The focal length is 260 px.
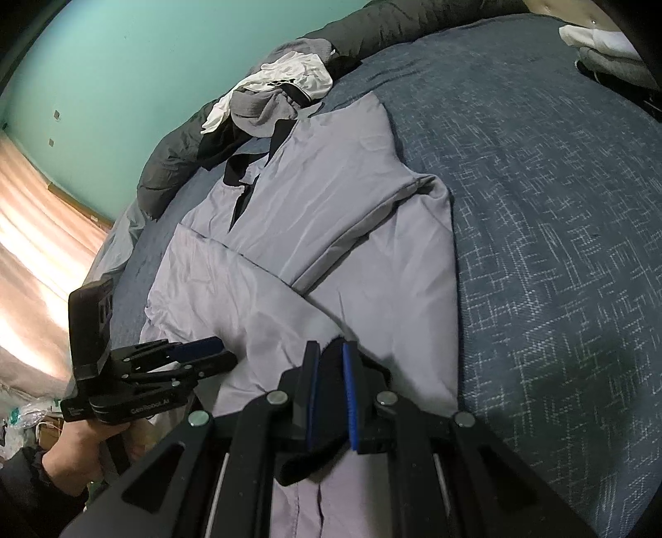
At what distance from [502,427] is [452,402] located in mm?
30

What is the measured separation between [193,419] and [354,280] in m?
0.142

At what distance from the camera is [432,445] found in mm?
65

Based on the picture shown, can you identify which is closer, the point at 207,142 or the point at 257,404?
the point at 257,404

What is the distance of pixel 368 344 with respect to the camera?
0.499 ft

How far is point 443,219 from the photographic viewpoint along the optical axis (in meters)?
0.162

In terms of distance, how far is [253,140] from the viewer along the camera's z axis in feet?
1.962

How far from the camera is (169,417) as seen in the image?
0.202 meters

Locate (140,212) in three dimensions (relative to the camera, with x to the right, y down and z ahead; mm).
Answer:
(-1080, -402, 1100)

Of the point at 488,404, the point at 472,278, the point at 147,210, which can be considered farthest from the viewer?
the point at 147,210

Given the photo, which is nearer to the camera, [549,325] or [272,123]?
[549,325]

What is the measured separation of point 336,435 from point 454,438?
6.5 centimetres

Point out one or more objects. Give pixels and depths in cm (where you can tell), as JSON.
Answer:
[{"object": "pale grey shirt", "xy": [331, 215], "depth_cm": 20.6}, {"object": "teal wall", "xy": [145, 62]}, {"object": "dark blue patterned bedspread", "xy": [559, 207]}, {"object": "dark puffy quilt", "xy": [174, 166], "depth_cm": 78.8}]

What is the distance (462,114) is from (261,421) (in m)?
0.318

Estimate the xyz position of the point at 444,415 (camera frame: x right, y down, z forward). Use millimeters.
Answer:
(52, 60, 99)

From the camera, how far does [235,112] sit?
0.574 meters

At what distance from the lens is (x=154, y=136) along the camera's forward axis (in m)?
0.963

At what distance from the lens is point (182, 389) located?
152mm
